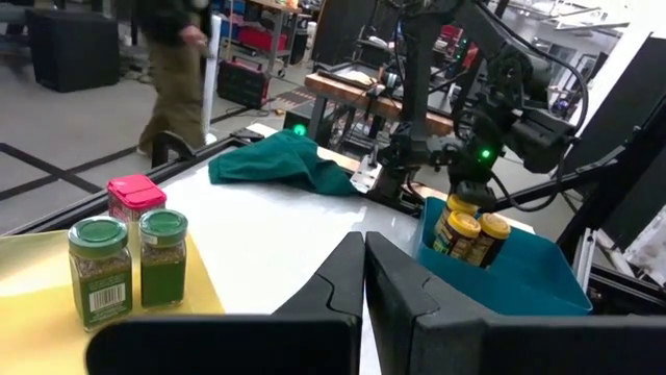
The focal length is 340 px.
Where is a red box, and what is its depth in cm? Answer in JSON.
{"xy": [137, 197], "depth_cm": 39.7}
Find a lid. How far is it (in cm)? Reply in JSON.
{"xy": [98, 234], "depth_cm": 29.9}
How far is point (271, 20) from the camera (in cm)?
475.3
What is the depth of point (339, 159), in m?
0.87
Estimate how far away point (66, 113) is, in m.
2.55
